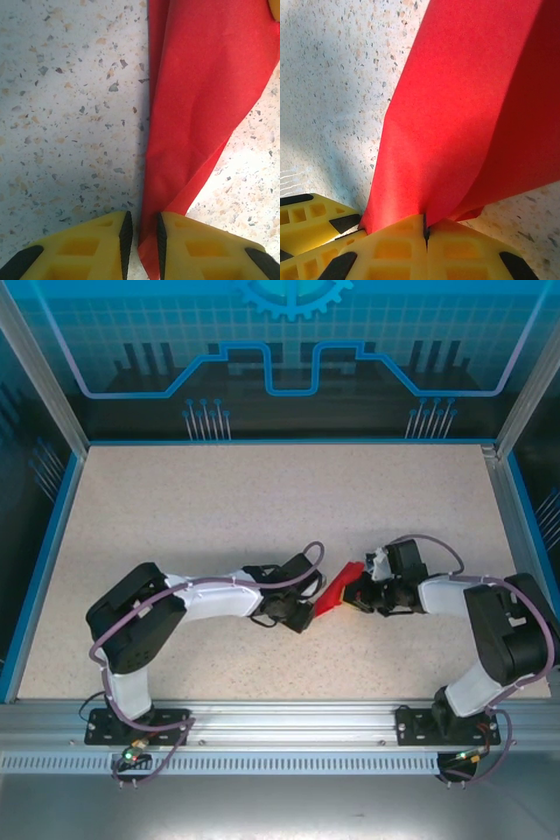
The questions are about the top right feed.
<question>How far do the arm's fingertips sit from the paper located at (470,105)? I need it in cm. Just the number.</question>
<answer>5.3</answer>
